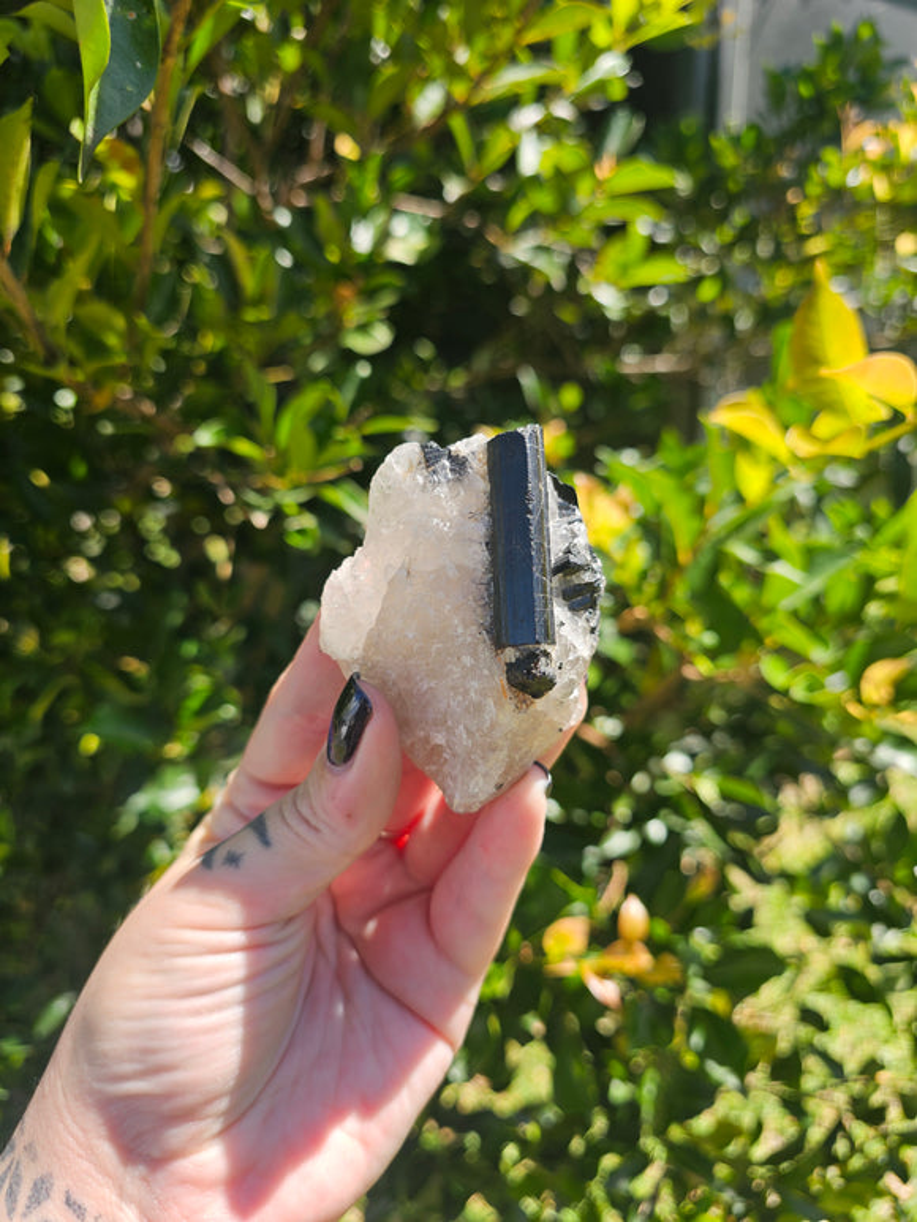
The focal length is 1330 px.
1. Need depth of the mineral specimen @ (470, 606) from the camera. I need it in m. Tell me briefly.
0.272 m.
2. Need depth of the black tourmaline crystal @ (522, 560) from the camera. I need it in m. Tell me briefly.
0.260 m.
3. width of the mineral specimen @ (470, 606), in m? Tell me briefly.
Looks like 0.057 m.
